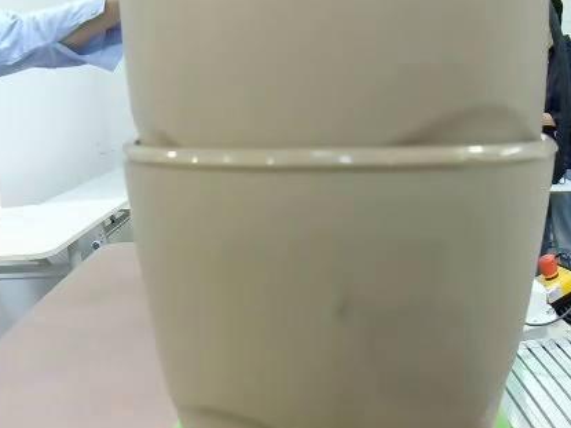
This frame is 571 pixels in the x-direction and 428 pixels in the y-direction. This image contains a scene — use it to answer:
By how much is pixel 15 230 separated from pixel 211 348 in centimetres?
143.1

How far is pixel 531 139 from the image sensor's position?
0.208ft

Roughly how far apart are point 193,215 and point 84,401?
496 mm

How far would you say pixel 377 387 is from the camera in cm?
6.7

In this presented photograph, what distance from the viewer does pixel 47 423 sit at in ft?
1.413

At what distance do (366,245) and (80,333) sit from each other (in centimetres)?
66.1

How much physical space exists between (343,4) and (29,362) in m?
0.629

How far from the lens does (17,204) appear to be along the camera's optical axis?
2171mm

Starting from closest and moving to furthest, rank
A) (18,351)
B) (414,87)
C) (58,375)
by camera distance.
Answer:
(414,87)
(58,375)
(18,351)

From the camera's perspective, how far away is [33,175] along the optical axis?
92.29 inches

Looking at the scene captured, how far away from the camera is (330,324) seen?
6.3cm

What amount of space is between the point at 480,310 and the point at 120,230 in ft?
5.476

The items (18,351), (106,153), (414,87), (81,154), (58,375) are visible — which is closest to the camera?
(414,87)

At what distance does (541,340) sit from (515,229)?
0.894 metres

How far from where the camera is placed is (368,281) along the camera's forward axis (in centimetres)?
6.1

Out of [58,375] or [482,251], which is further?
[58,375]

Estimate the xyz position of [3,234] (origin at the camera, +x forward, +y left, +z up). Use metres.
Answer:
(1.249, 0.792, -0.047)

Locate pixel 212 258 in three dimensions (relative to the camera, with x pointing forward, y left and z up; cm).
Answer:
(6.5, 1.0, -0.6)

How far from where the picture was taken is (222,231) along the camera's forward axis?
62 millimetres

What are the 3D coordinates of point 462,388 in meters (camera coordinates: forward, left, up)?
(0.071, -0.028, -0.027)

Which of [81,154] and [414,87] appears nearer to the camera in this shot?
[414,87]

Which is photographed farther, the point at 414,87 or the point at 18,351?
the point at 18,351

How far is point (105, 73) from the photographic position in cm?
332.1
